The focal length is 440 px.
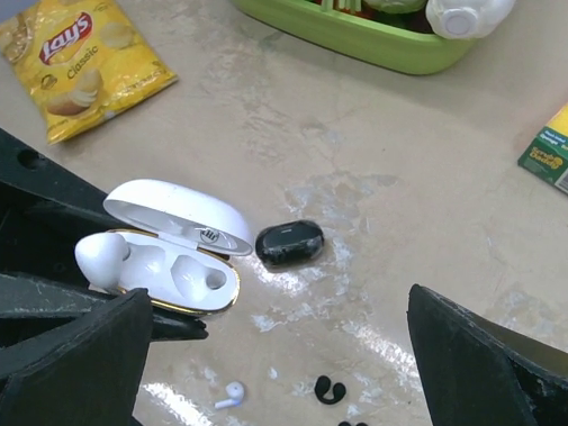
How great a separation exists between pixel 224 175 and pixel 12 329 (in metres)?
0.345

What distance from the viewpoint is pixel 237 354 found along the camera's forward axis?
0.406 metres

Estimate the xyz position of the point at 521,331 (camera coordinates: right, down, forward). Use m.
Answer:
(0.207, 0.103, 0.378)

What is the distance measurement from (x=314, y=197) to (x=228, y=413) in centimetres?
22.5

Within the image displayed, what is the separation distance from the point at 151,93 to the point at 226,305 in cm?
45.1

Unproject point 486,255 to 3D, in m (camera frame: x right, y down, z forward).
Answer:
(0.189, 0.040, 0.410)

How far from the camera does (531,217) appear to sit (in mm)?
418

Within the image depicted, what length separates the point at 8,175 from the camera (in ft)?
0.515

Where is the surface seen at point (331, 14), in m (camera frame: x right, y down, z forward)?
(0.047, -0.198, 0.454)

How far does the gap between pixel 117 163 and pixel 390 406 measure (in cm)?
39.3

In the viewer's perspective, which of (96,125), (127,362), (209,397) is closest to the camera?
(127,362)

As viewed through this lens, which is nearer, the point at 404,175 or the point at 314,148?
the point at 404,175

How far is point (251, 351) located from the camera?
406 millimetres

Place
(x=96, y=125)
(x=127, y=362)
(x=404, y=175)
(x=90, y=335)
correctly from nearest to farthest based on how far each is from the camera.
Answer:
(x=90, y=335) < (x=127, y=362) < (x=404, y=175) < (x=96, y=125)

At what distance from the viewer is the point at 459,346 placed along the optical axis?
10.4 cm

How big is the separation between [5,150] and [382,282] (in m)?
0.332

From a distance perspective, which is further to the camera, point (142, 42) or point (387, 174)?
point (142, 42)

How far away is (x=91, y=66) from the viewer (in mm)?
556

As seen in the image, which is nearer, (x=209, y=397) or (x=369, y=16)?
(x=209, y=397)

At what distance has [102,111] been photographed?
529 mm

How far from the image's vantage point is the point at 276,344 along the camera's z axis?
405 mm

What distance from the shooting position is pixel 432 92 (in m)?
0.493

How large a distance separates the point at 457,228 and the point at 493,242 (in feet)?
0.113
